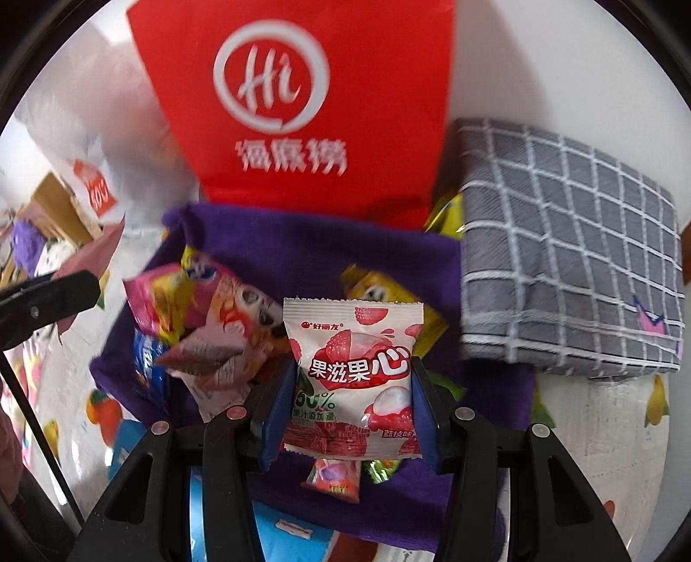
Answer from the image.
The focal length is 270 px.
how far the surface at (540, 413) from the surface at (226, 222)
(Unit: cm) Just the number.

32.4

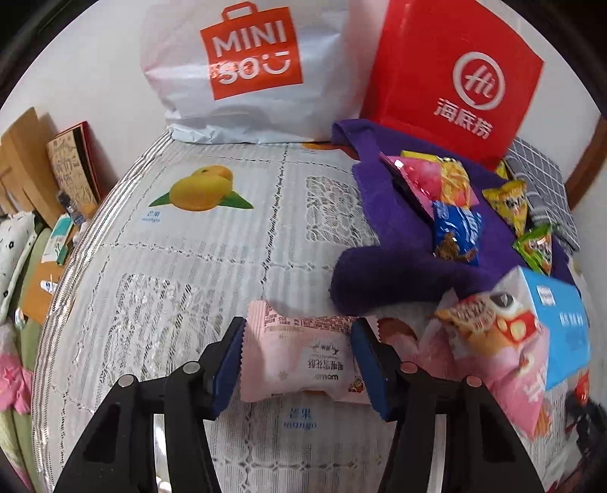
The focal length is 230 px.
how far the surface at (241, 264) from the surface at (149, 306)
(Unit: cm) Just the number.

6.5

